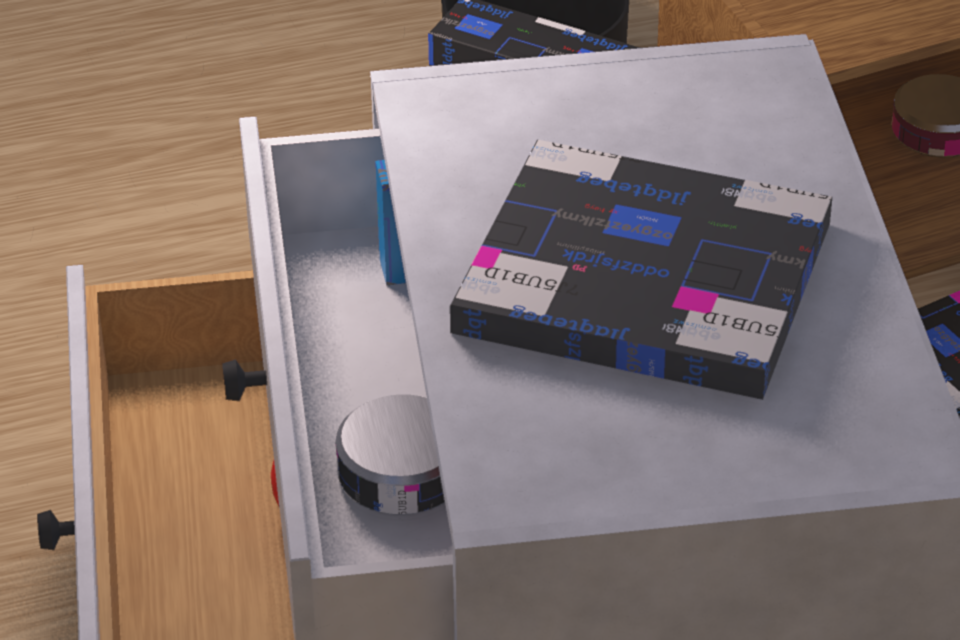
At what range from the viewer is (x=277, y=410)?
1.732m

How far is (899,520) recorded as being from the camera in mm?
1653

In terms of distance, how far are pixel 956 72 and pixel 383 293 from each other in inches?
32.15

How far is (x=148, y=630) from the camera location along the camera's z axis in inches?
74.48

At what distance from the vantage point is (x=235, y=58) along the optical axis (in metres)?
2.624

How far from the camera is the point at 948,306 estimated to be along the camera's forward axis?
7.559 feet

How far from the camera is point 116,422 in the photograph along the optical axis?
6.720ft

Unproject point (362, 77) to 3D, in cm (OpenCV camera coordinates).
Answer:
(-10.9, -22.5, 260.0)

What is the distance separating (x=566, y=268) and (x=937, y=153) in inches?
31.19

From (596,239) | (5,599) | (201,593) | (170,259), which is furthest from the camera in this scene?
(170,259)

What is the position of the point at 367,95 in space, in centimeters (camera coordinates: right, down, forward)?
(-10.3, -20.6, 257.8)

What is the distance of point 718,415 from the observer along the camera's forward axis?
5.587ft

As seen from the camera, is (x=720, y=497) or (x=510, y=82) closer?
(x=720, y=497)

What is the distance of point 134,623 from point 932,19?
0.818 meters

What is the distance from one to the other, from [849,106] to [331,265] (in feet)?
2.352

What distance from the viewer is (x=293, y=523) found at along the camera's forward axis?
165.8cm

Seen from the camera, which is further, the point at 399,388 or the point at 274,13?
the point at 274,13

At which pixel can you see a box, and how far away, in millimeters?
(644, 268), 1771 millimeters
